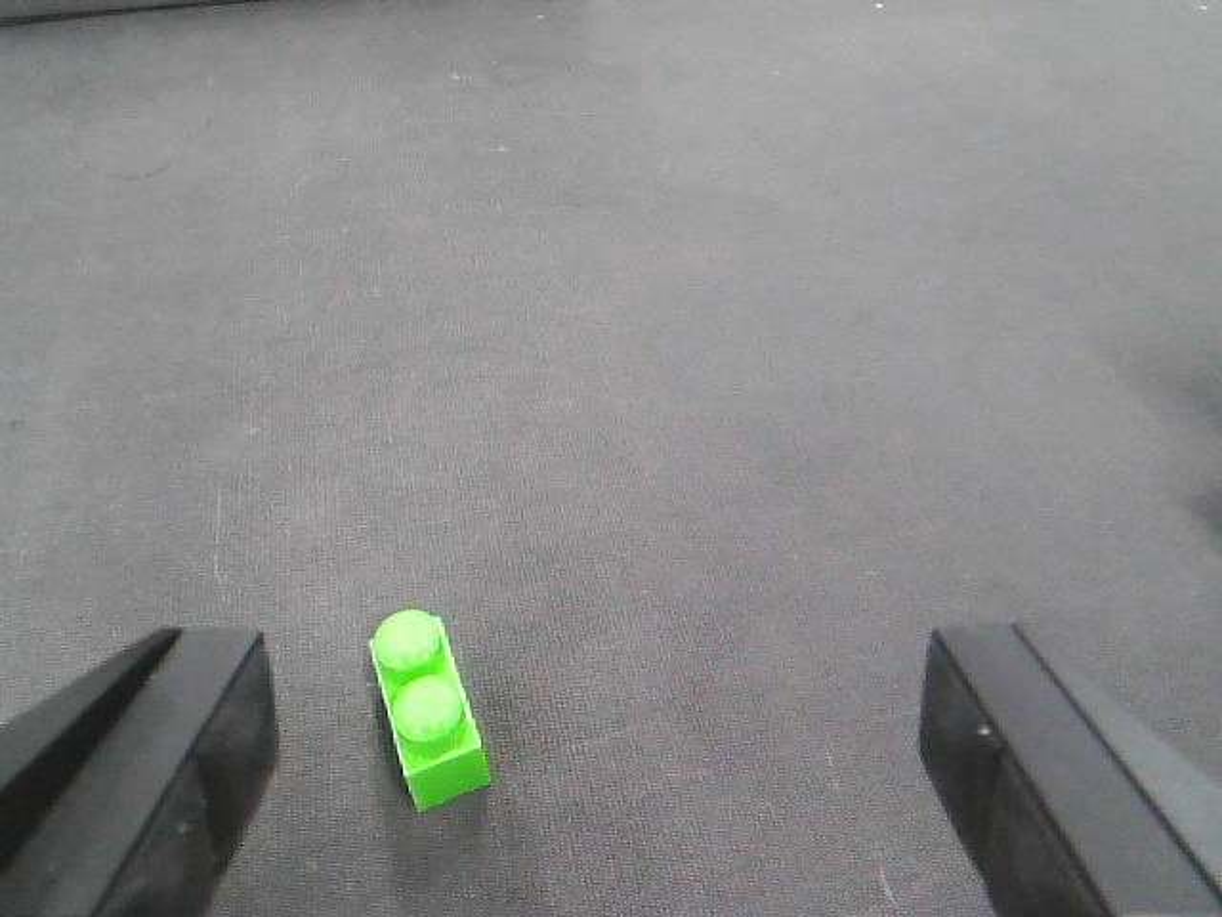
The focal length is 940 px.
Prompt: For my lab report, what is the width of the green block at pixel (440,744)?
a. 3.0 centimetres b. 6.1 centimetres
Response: a.

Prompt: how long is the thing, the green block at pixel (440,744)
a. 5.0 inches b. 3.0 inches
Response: b.

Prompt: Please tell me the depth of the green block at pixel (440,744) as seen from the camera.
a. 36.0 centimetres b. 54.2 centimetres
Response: a.

